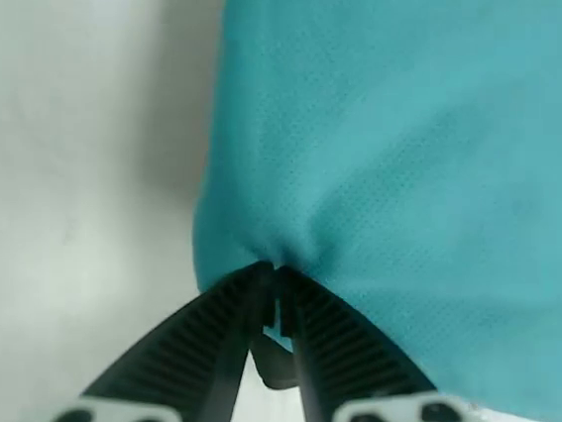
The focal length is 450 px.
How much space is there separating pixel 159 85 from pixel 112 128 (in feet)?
0.073

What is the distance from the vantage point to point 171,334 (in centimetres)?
9.9

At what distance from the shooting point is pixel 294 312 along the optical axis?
111 millimetres

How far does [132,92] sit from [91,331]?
0.291 feet

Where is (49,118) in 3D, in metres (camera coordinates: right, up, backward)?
(-0.081, 0.032, -0.159)

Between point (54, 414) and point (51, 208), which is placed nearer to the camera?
point (54, 414)

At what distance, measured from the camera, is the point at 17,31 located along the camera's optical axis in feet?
0.511

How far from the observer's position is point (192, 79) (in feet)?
0.526

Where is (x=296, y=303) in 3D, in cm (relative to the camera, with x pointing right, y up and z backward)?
(0.4, -2.3, -11.3)

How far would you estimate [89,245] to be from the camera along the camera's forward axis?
165 mm

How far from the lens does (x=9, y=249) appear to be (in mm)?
164

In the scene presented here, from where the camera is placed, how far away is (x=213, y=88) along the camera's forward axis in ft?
0.527

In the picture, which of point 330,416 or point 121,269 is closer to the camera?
point 330,416

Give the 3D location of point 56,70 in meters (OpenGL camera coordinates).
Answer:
(-0.077, 0.048, -0.158)

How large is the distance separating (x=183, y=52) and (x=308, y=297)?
0.325ft

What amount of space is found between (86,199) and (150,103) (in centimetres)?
4.1

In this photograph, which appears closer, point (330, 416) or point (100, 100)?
point (330, 416)

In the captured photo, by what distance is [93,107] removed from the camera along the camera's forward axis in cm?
16.0

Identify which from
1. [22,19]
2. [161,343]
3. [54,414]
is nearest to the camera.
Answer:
[54,414]

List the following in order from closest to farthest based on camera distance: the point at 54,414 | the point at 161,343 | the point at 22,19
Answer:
the point at 54,414, the point at 161,343, the point at 22,19

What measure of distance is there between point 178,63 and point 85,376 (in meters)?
0.121

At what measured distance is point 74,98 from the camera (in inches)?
6.27

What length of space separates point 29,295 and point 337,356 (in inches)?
4.95
